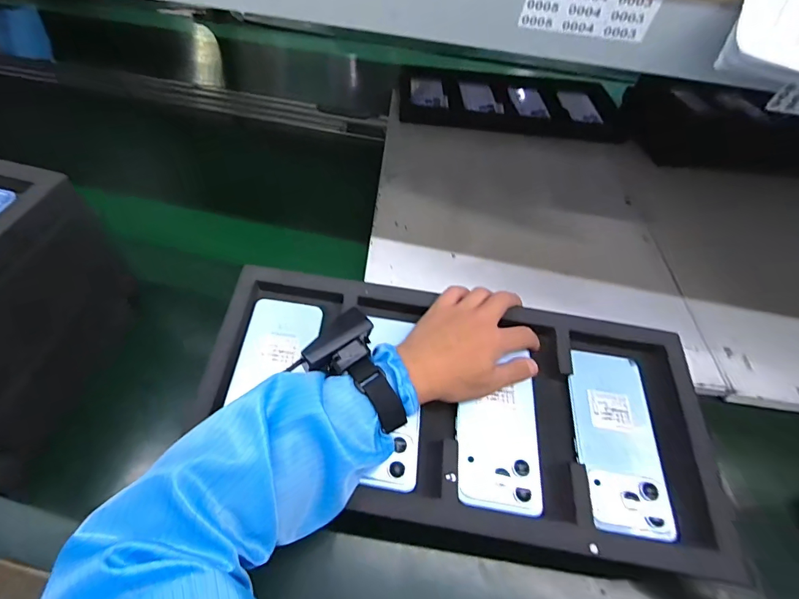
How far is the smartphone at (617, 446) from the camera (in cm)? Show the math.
Opposite edges: (593, 352), (637, 536)
Real size across the line of sight ~ 17.8 cm
Size in pixels = sqrt((637 - 593)**2 + (536 - 352)**2) = 189 px
Focal length ~ 400 px
Depth = focal length * real size / size in pixels = 400 * 17.8 / 189 = 37.7 cm
